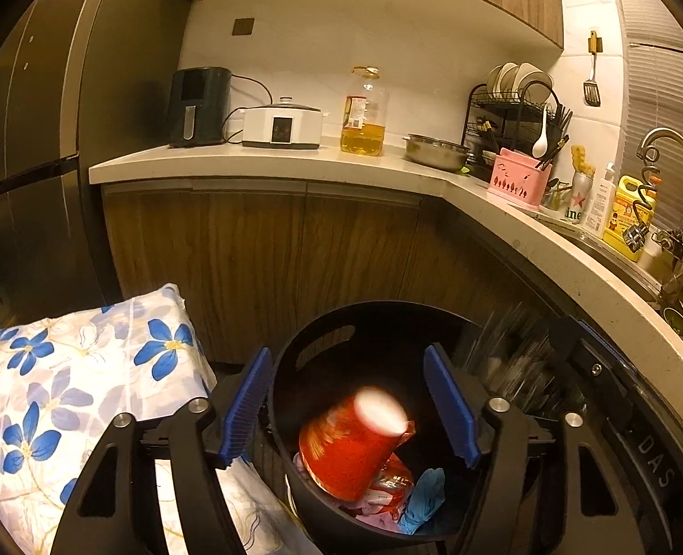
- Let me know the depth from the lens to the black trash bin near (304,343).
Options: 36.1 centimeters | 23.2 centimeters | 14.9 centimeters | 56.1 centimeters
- 23.2 centimeters
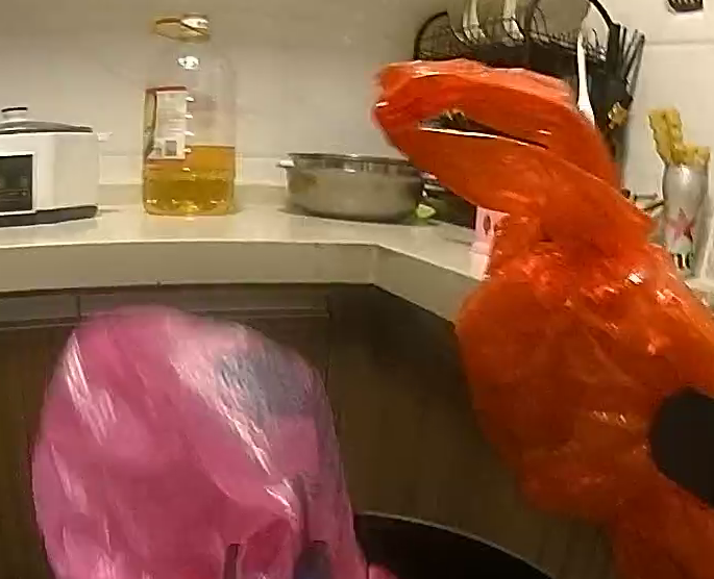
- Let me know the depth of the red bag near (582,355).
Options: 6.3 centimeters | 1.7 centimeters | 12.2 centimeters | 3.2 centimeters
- 12.2 centimeters
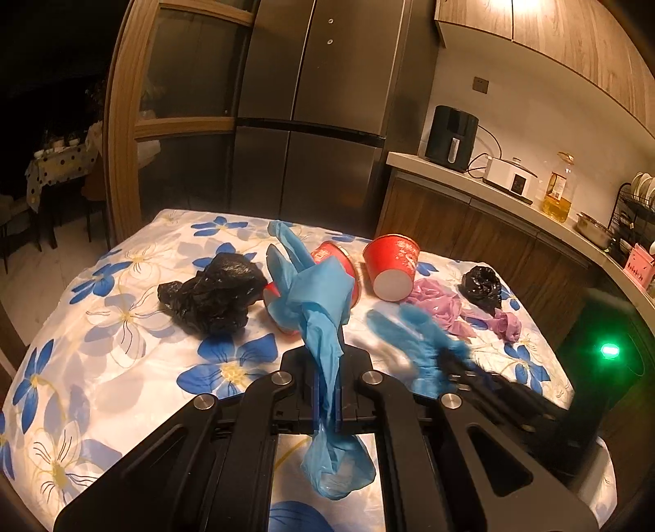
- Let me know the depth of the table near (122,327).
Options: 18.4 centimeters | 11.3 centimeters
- 18.4 centimeters
